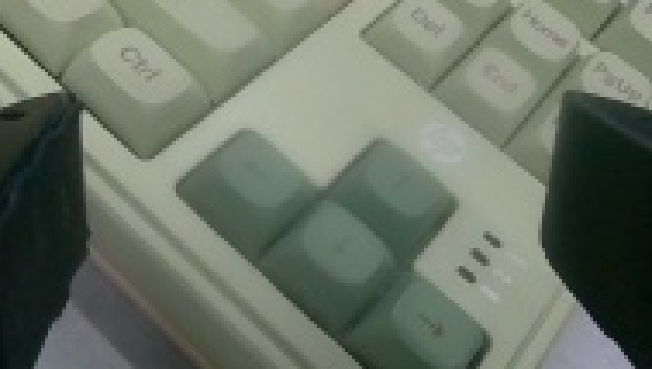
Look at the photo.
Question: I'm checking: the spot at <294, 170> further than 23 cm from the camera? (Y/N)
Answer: N

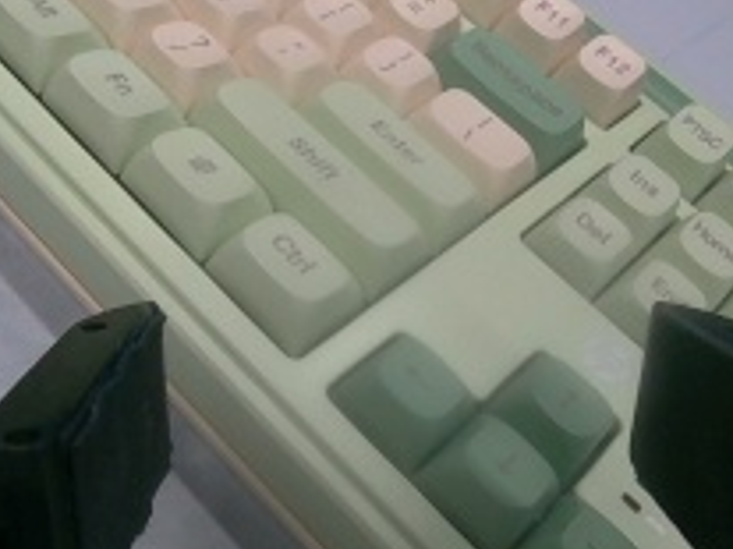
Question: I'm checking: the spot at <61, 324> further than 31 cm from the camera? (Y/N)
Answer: N

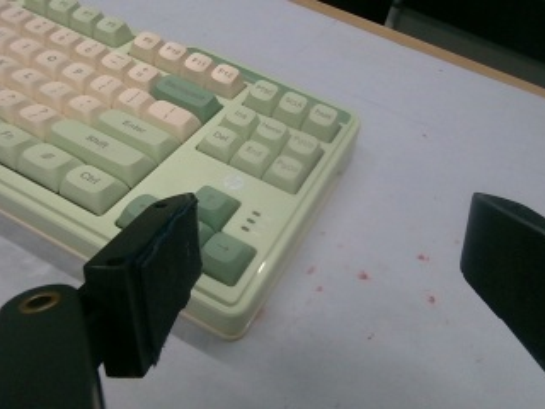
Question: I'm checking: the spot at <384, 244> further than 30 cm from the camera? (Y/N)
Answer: N

